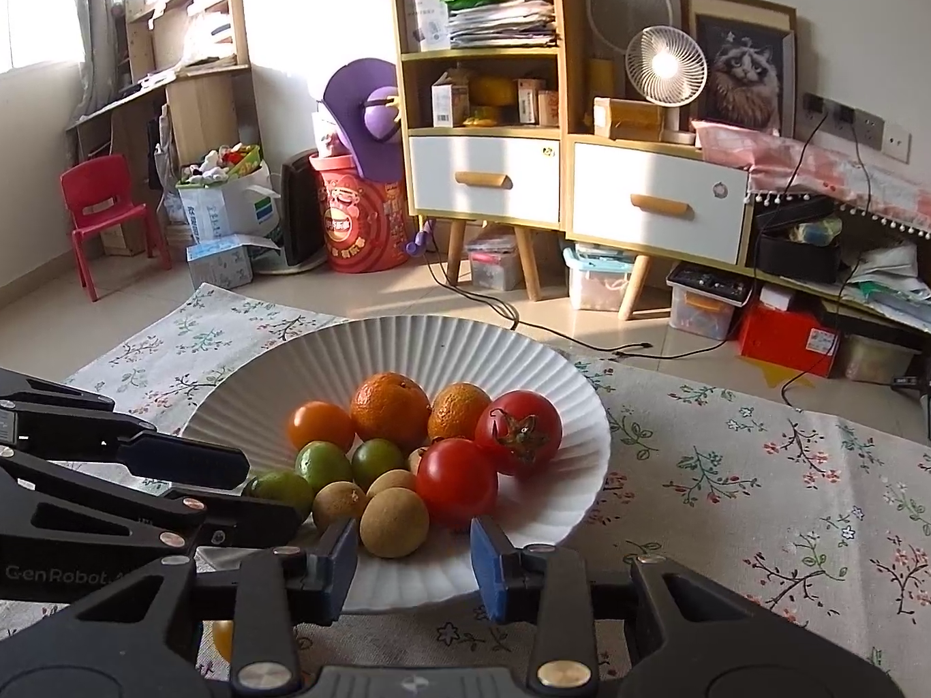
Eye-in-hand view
Operator: If this photo were mirrored left-to-right, would the red tomato at (517, 430) then appear to the right of the orange tomato at (316, 421)?
Robot: no
Operator: Suppose a straight sweep across the picture passes the orange tomato at (316, 421) and then the red tomato at (517, 430). Does it end on the left or right side?
Robot: right
